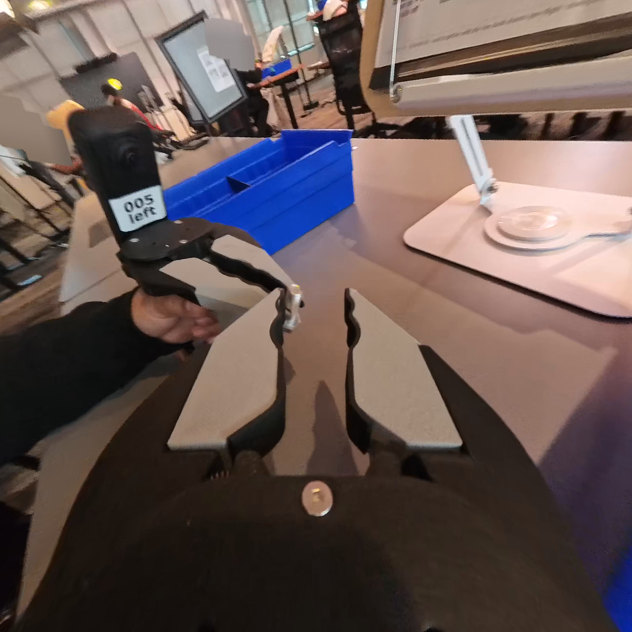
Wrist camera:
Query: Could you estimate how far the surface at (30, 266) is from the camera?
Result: The estimated depth of the surface at (30, 266) from the camera is 12.0 ft.
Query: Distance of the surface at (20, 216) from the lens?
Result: In camera coordinates, the surface at (20, 216) has a depth of 15.2 ft.
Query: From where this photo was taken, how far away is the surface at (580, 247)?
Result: The surface at (580, 247) lies at roughly 0.8 ft from the camera.
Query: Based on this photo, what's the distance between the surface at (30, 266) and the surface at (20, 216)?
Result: The estimated distance from the surface at (20, 216) to the surface at (30, 266) is 6.3 ft.
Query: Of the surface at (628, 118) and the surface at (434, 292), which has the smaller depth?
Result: Depth-wise, of the surface at (628, 118) and the surface at (434, 292), the nearer is the surface at (434, 292).
